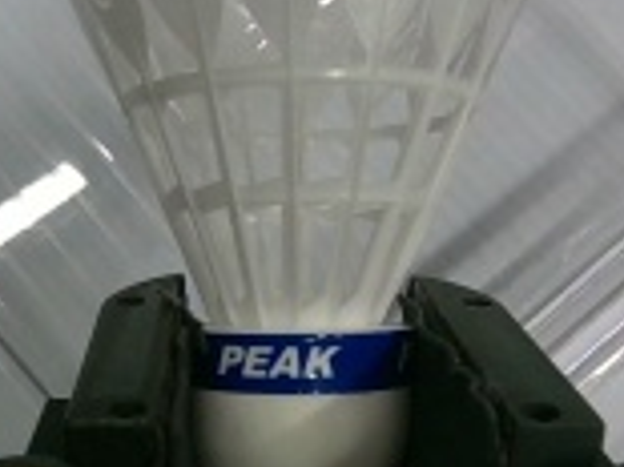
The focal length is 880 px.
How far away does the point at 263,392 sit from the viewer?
9.1 cm

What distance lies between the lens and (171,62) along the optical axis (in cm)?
8.1

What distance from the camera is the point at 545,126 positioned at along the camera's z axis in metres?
0.220

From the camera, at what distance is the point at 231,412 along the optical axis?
0.092 metres

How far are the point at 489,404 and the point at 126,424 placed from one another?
1.29 inches

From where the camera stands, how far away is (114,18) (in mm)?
82

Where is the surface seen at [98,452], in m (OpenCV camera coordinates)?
(-0.019, 0.019, 0.074)

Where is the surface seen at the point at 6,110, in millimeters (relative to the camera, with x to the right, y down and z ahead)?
(-71, -28, 199)

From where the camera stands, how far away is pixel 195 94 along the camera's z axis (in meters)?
0.082

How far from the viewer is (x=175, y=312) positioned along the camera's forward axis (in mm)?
101

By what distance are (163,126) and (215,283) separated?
1.7 centimetres

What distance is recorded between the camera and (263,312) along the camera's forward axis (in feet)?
0.295

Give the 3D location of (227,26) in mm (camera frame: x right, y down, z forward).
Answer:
(-8, -18, 79)

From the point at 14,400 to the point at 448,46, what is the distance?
0.442 feet

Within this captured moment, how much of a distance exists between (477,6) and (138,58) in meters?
0.031

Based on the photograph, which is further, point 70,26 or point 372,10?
point 70,26

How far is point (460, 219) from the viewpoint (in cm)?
21.0
